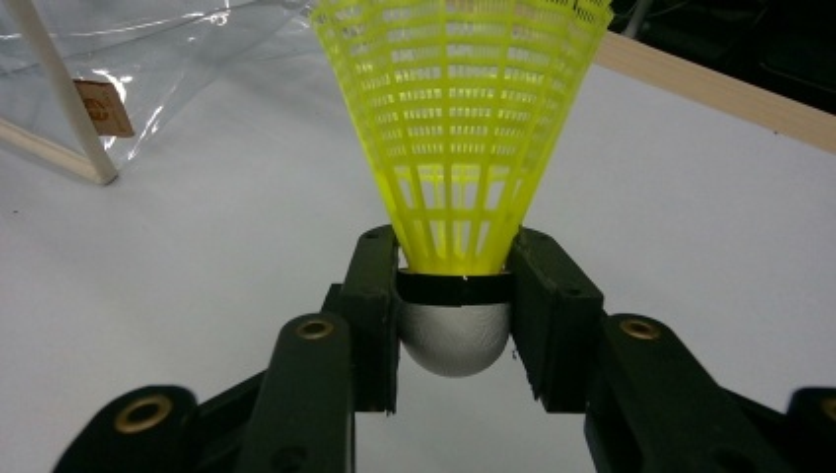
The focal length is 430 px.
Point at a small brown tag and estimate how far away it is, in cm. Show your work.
Pixel: (105, 109)
Edges: (92, 81), (118, 137)
Size in the image = √((118 - 92)² + (137 - 81)²) = 62 px
Actual size ≈ 3.0 cm
Distance from the camera = focal length × actual size / size in the image = 430 × 3.0 / 62 = 20.8 cm
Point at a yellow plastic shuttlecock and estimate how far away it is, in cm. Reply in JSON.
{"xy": [458, 129], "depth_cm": 7.9}
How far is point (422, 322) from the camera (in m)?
0.085
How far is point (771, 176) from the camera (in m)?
0.268
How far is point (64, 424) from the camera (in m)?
0.172
